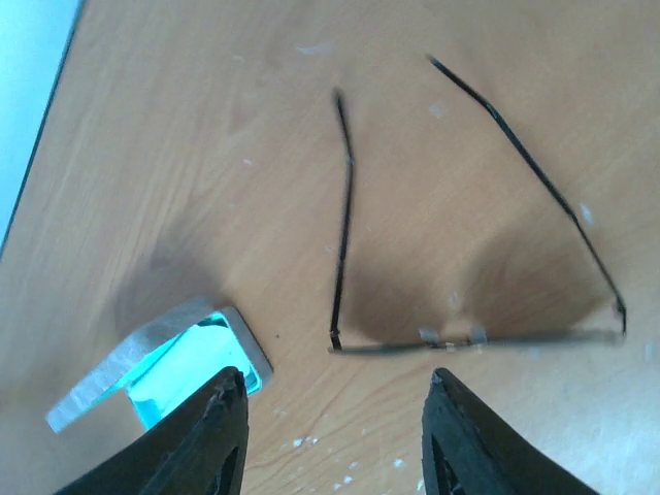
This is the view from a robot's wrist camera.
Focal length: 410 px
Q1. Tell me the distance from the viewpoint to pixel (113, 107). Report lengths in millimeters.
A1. 342 mm.

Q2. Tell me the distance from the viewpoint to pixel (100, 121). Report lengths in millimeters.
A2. 354 mm.

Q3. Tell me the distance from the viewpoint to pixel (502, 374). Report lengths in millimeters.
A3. 217 mm.

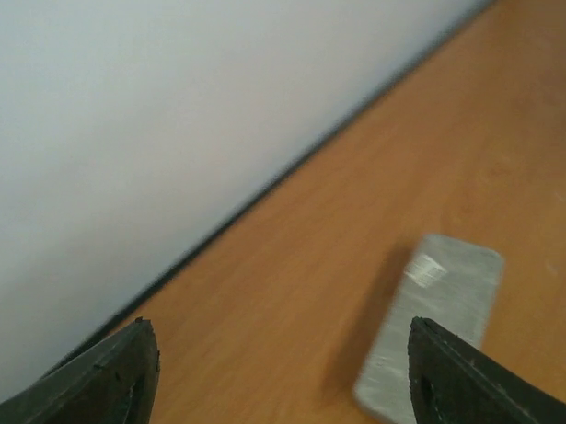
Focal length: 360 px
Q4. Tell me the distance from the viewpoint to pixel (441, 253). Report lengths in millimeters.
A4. 302 mm.

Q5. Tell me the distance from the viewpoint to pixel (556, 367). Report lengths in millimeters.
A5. 262 mm.

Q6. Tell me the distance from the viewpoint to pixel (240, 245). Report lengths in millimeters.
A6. 404 mm.

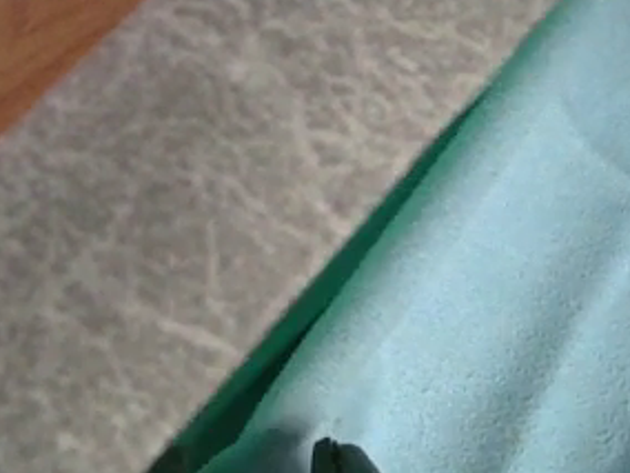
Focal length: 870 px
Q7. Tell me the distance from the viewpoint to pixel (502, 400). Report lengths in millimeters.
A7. 121 mm.

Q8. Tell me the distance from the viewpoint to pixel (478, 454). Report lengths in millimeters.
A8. 118 mm.

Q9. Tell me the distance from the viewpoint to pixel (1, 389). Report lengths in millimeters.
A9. 62 mm.

